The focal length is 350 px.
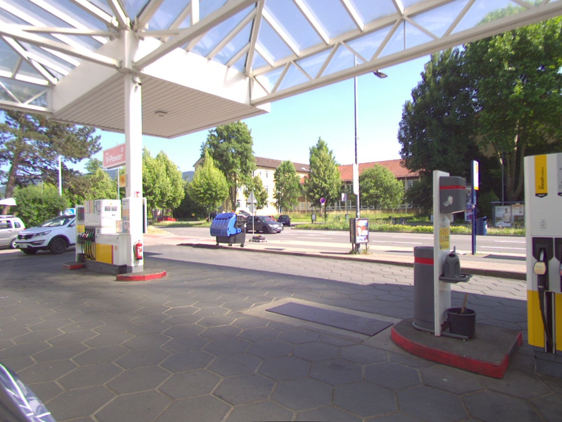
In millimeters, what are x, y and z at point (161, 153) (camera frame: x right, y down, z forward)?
(-17126, -8017, 50859)

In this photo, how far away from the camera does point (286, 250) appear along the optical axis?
600 inches

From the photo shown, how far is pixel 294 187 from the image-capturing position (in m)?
73.0

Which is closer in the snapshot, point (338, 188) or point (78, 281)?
point (78, 281)

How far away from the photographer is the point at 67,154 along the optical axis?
2813cm

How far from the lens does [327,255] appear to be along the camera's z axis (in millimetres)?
12804

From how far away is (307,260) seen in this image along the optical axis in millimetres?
11061

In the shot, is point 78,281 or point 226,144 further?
point 226,144

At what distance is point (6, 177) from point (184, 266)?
22.8 metres

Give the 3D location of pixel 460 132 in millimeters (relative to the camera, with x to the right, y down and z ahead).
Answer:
(19245, -8200, 36882)

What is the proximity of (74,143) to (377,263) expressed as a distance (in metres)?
29.0

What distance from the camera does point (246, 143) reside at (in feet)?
241

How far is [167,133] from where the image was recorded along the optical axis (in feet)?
50.1

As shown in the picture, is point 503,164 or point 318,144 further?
point 318,144

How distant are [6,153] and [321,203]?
28063 mm

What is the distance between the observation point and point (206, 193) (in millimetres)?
42418

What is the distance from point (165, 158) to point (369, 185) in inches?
1254

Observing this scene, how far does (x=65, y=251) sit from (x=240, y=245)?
742cm

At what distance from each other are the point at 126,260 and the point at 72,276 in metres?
1.78

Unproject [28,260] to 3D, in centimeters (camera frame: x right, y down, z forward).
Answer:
(-965, 185, 1376)

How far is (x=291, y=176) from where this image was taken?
7464 centimetres

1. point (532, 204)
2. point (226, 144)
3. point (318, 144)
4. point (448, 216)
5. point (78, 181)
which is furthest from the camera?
point (226, 144)

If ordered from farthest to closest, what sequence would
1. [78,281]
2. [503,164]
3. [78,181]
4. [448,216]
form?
[503,164], [448,216], [78,181], [78,281]
